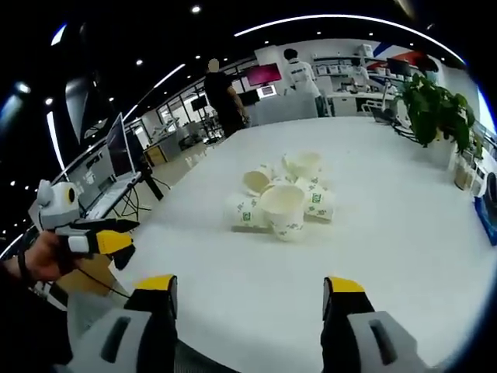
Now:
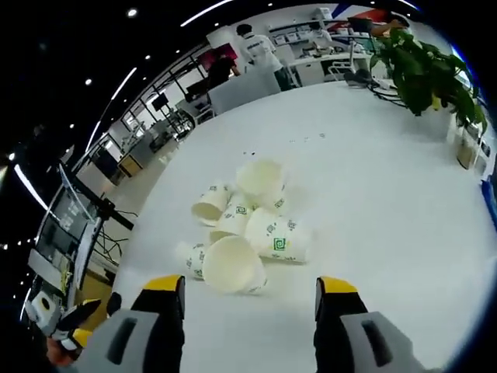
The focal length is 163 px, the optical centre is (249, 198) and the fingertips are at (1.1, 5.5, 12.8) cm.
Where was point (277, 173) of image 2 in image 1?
[316, 160]
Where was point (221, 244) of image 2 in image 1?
[279, 187]
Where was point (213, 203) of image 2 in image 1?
[264, 174]
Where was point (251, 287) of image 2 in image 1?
[295, 221]
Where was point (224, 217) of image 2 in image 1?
[275, 181]
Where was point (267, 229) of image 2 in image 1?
[309, 187]
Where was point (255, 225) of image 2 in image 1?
[300, 184]
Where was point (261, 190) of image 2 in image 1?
[304, 165]
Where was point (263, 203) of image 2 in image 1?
[304, 176]
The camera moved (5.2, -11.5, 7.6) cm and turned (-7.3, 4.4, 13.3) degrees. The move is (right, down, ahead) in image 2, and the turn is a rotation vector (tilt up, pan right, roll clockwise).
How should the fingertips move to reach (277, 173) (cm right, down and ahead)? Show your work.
In image 1: (316, 160)
Lens distortion: too large to triangulate
Depth ≈ 23.7 cm
Right of the camera = (x - centre x) · depth / focal length = (277 - 249) · 23.7 / 163 = 4.1 cm
Down from the camera = (y - centre y) · depth / focal length = (173 - 198) · 23.7 / 163 = -3.6 cm
From the fingertips = (right, down, depth) - fingertips = (4.1, -3.6, 23.7) - (1.1, 5.5, 12.8) = (3.0, -9.1, 10.9) cm
Between the fingers? no
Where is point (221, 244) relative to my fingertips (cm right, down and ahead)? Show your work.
In image 1: (279, 187)
Lens distortion: small
Corrected for the turn = (279, 187) rotated by (7.3, -4.4, -13.3) degrees = (261, 161)
Parallax in y = 161 - 244 = -83 px
Pixels from centre = 161 - 198 = -37 px
Depth = (focal length · move down - pixels from centre · move ahead) / parallax = (163 · (-11.5) - (-37) · 7.6) / (-83) = (-1874.5 - (-281.2)) / (-83) = -1593.3 / (-83) = 19.2 cm
Right of the camera ≈ -3.3 cm
Down from the camera ≈ 5.6 cm
From the fingertips = (right, down, depth) - fingertips = (-3.3, 5.6, 19.2) - (1.1, 5.5, 12.8) = (-4.4, 0.1, 6.4) cm
Between the fingers? no
